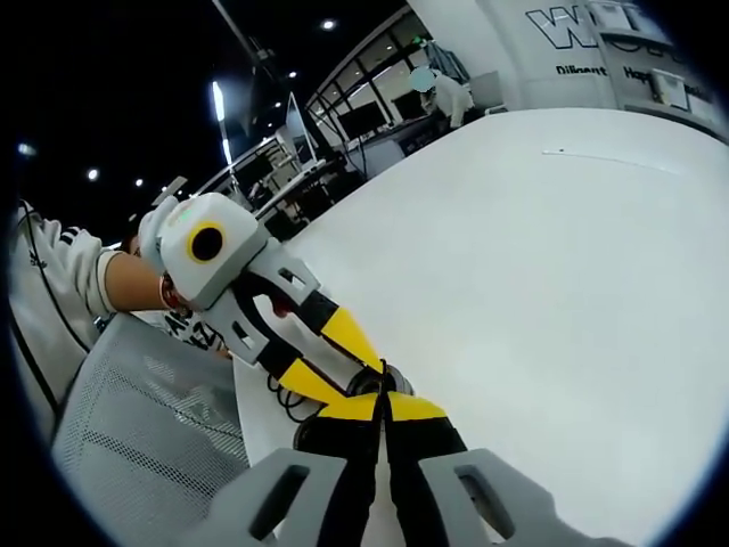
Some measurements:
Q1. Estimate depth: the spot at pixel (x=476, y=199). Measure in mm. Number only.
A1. 283

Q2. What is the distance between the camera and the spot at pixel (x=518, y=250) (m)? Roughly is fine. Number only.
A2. 0.18

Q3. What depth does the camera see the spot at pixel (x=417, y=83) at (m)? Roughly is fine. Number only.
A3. 1.63

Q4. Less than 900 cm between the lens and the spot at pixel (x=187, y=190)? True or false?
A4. true

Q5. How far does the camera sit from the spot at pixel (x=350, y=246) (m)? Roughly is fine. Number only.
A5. 0.36

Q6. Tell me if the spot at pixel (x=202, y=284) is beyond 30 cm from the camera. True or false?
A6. false

